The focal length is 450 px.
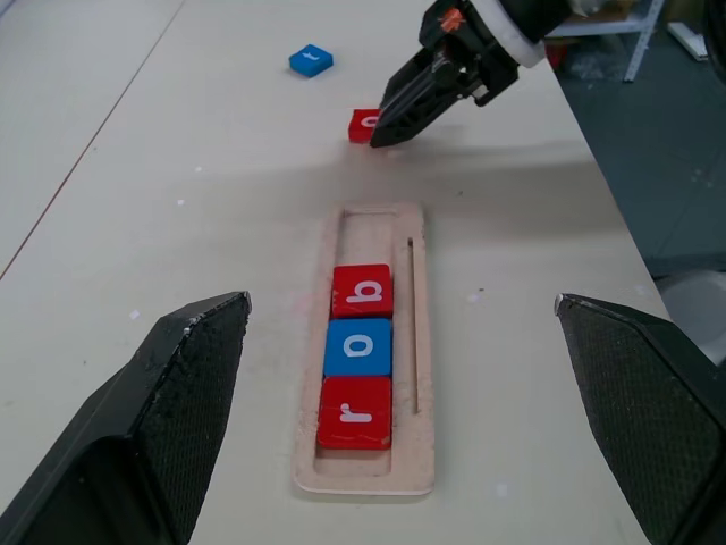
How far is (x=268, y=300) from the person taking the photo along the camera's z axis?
0.235 meters

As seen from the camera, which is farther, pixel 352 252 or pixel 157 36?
pixel 157 36

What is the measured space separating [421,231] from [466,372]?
0.291 feet

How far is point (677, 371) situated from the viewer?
6.6 centimetres

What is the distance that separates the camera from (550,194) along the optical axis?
273 millimetres

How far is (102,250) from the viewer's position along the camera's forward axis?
26.5cm

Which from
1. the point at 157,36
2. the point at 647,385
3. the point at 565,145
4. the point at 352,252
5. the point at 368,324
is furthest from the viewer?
the point at 157,36

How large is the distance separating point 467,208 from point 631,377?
204 mm

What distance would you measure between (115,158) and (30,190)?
0.058 metres

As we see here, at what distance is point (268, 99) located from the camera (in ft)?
1.186

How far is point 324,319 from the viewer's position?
0.224 meters

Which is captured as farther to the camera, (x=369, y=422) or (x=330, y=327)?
(x=330, y=327)

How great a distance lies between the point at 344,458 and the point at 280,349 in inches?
2.37

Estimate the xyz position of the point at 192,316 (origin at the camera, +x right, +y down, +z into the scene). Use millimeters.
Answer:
(-29, 7, 78)

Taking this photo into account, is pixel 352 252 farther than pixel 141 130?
No

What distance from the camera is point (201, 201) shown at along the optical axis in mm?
287

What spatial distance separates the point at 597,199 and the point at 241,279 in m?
0.215

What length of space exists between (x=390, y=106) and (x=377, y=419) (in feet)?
0.670

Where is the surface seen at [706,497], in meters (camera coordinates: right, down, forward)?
(0.048, 0.031, 0.062)

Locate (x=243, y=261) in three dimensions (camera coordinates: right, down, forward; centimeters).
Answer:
(-6.7, -0.8, 25.2)

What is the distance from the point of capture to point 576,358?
3.65 inches

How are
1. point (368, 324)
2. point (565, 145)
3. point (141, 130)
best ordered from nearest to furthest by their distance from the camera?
point (368, 324) → point (565, 145) → point (141, 130)

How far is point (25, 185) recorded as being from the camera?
308 millimetres
